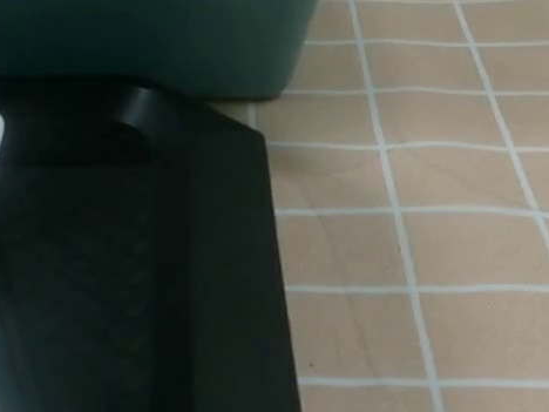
Looking at this photo, what's the depth of the surface at column 428, row 136, in centimetres? Just the number. 39.5
Less than 16 cm from the camera: is that where the surface at column 19, row 4 is? no
Looking at this photo, what's the depth of the surface at column 326, row 278, in centimetres? Just the number. 33.2
How do the surface at column 215, row 288 and the surface at column 495, row 33 compare, which is closer to the camera? surface at column 215, row 288
Estimate how far from the lens the surface at column 70, row 0 is. Measure in centimetres. Just the number. 36.2
What's the depth to the surface at column 507, row 339, in centimetres? Just the number. 31.5
